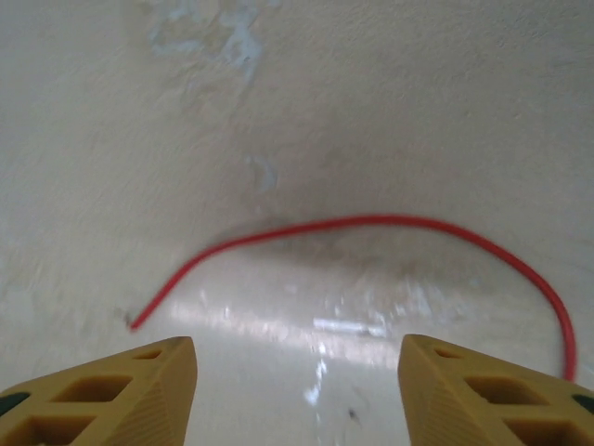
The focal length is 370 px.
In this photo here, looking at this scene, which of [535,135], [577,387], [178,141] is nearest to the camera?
[577,387]

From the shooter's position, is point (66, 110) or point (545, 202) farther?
point (66, 110)

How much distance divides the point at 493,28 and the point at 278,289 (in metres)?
0.112

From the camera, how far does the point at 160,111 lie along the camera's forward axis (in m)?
0.134

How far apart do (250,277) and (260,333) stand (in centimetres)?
2.3

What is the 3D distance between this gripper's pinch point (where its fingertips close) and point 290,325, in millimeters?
47

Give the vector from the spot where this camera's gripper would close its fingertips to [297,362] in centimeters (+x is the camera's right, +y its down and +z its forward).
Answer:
(0.0, 2.1, 4.8)

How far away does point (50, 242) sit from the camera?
0.499ft

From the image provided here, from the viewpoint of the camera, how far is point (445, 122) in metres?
0.119

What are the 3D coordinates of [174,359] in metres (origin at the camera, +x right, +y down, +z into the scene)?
(-0.027, 0.031, 0.081)

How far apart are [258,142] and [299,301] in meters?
0.060

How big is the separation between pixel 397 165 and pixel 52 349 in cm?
16.6

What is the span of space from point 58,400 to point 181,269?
0.080m

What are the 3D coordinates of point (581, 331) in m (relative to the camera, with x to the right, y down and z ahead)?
(0.097, 0.037, 0.122)

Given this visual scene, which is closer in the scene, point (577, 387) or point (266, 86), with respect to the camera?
point (577, 387)

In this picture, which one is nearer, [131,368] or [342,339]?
[131,368]

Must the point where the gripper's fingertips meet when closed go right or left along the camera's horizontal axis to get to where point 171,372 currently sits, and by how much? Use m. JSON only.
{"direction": "left", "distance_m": 0.027}

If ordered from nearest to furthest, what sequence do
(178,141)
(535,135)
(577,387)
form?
(577,387) < (535,135) < (178,141)

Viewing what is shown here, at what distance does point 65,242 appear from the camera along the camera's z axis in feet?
0.495

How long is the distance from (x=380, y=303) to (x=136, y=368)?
8.6cm

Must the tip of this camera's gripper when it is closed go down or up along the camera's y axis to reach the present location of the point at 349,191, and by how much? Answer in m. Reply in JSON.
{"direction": "up", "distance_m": 0.044}

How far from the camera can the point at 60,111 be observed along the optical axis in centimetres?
14.1

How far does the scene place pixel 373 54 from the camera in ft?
0.390

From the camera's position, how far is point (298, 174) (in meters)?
0.130

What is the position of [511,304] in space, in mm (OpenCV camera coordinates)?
(75, 29, 125)

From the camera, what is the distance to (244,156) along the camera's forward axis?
13.2 centimetres

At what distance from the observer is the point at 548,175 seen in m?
0.116
